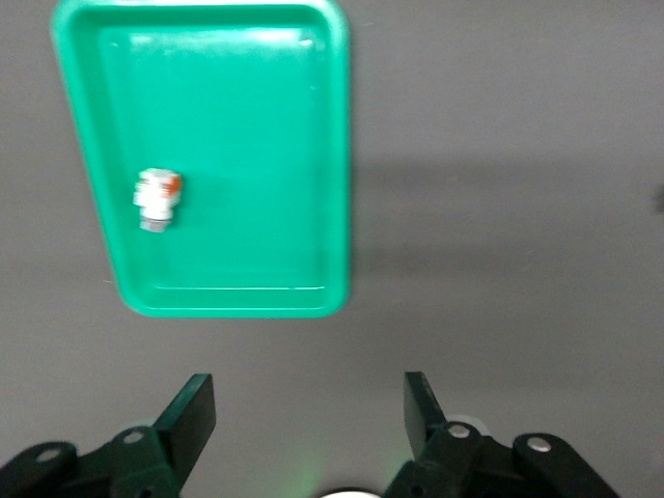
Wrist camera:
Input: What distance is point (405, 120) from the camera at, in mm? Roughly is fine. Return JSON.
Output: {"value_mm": 411}
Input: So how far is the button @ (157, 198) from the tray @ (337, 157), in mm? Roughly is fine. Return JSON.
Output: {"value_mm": 190}
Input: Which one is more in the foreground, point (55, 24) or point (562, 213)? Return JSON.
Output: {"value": "point (55, 24)"}
